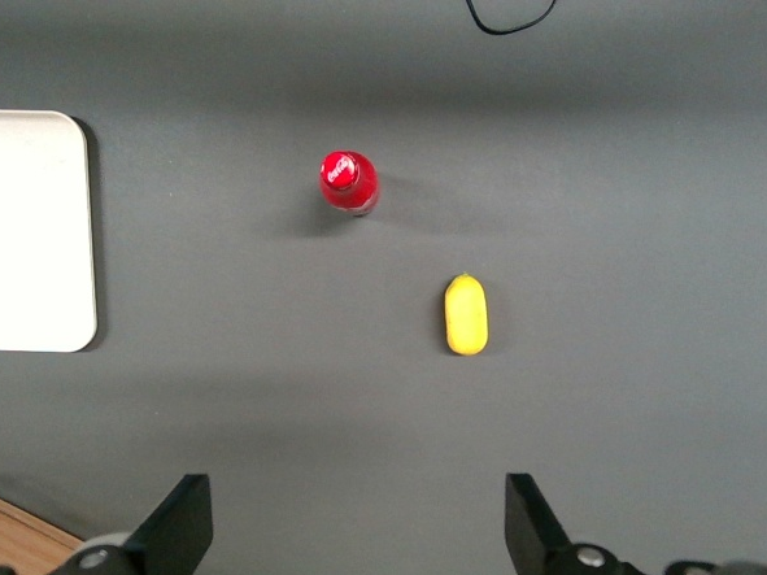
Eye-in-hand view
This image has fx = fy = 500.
With the gripper as reference, the small red coke bottle sits to the left.
To point right at the small red coke bottle, the image-frame shift for the gripper is up.
Only counting the approach direction, the small red coke bottle is forward of the fingertip plane by 9.5 in.
